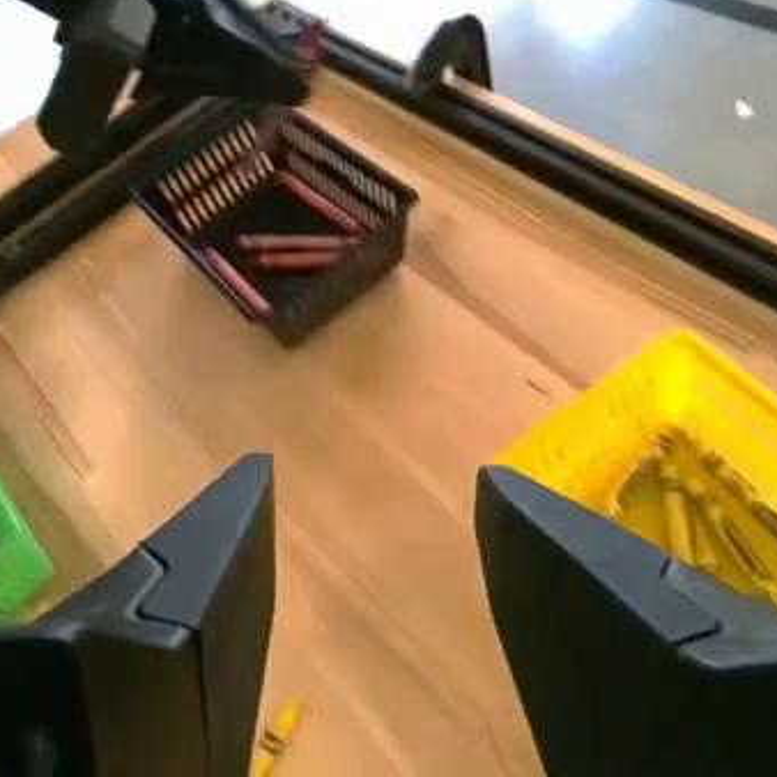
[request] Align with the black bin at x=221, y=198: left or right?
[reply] left
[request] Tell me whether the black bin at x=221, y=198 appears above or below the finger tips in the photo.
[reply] above
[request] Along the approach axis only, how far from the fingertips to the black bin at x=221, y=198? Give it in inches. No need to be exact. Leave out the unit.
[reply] 16
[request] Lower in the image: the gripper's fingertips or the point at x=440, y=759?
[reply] the point at x=440, y=759
